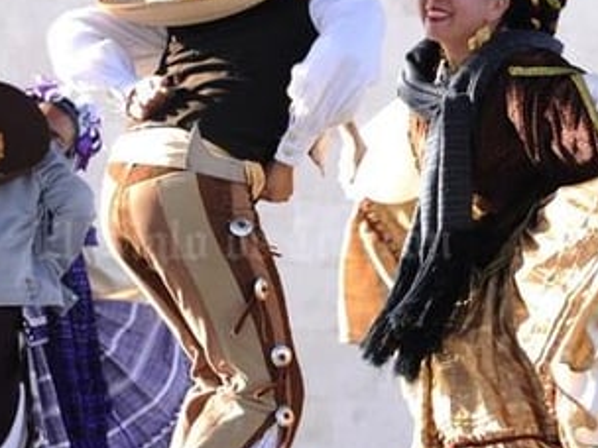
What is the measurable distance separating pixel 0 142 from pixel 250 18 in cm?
170

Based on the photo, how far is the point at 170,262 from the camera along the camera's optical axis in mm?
11970

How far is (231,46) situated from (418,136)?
0.41 m

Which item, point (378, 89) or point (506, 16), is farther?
point (378, 89)

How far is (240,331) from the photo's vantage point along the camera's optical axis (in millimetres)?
11854

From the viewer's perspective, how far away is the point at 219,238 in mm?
11949

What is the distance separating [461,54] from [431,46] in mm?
254

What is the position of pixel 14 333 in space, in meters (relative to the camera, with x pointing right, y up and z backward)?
(-0.63, -0.24, -13.87)

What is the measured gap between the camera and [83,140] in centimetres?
1436

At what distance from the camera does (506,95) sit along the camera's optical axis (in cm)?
1155

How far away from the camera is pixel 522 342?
11.3 m

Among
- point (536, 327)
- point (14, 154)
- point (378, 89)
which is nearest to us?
point (536, 327)

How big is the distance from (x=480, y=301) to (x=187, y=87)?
0.91 metres

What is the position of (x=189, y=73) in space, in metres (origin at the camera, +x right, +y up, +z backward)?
(-0.22, 0.30, -12.26)

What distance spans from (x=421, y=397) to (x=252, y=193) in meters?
0.61

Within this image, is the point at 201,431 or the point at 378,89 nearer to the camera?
the point at 201,431

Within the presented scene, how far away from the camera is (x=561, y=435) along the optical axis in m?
11.3

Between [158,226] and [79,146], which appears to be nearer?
[158,226]

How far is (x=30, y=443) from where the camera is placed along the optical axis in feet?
45.9

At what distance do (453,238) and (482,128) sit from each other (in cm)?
22

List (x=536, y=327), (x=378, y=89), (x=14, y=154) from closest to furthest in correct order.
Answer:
(x=536, y=327) < (x=14, y=154) < (x=378, y=89)

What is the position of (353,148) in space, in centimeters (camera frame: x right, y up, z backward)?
(11, 16, -1280)

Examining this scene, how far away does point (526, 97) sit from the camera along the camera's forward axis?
11.5 meters
